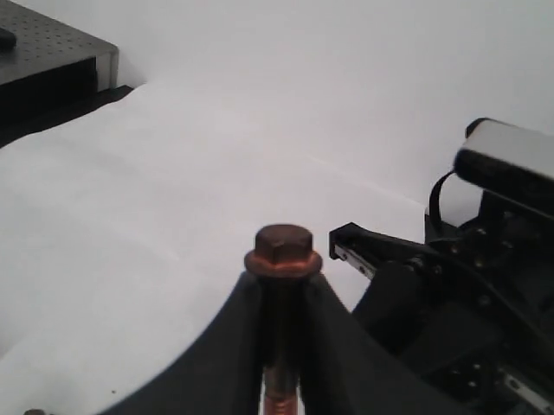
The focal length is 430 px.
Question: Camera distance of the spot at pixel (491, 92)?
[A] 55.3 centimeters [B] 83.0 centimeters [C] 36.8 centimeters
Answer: [A]

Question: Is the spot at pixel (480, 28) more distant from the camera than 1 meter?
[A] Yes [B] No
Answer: [B]

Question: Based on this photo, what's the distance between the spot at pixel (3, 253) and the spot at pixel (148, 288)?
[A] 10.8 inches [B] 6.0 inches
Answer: [B]

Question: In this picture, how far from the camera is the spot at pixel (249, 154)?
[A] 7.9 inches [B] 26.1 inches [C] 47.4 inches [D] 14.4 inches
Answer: [B]

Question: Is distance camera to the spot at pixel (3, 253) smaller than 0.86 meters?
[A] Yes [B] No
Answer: [A]

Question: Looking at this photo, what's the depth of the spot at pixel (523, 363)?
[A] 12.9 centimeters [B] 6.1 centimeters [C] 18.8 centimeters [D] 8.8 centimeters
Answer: [C]

